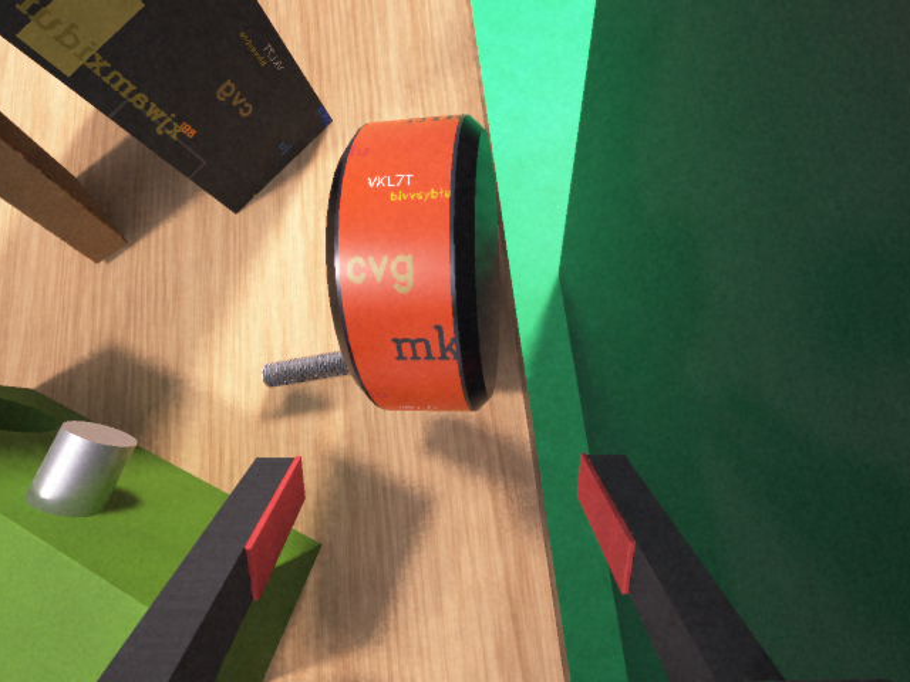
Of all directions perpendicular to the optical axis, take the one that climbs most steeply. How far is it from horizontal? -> 15°
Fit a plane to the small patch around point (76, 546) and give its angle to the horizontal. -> 90°
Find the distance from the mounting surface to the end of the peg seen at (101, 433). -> 20 millimeters
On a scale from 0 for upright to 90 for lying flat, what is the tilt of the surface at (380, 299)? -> 64°
